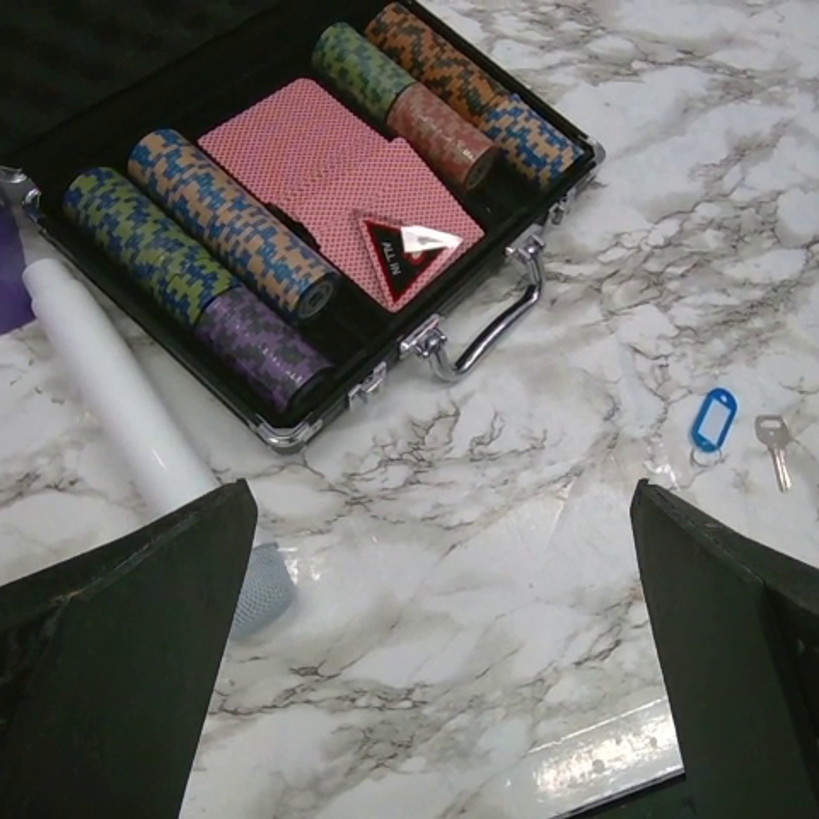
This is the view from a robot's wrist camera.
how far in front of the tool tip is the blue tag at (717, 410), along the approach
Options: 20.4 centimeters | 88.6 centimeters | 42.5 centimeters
20.4 centimeters
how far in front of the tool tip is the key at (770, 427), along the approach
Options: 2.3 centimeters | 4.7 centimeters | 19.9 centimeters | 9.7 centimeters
19.9 centimeters
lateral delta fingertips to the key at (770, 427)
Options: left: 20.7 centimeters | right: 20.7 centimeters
right: 20.7 centimeters
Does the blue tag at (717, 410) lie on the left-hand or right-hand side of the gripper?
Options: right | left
right
